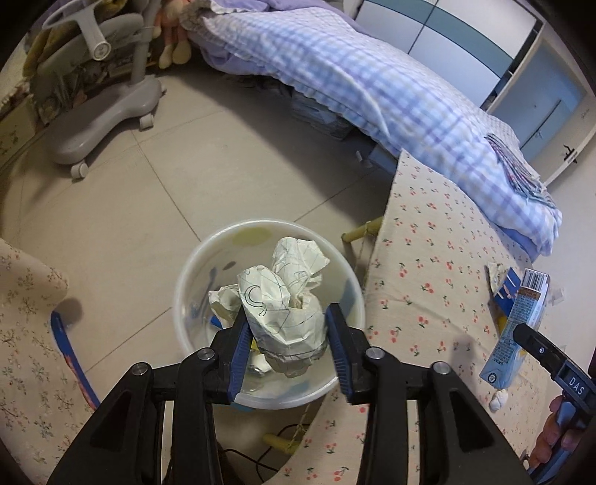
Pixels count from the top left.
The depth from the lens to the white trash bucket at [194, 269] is 0.20 m.
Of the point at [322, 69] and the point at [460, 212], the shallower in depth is the point at [460, 212].
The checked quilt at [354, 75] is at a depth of 0.44 m.
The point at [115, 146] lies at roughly 0.58 m from the camera.
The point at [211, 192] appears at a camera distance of 0.59 m.
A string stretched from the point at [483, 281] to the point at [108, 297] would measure 0.76 m.
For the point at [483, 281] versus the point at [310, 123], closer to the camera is the point at [483, 281].
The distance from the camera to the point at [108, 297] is 0.40 m.
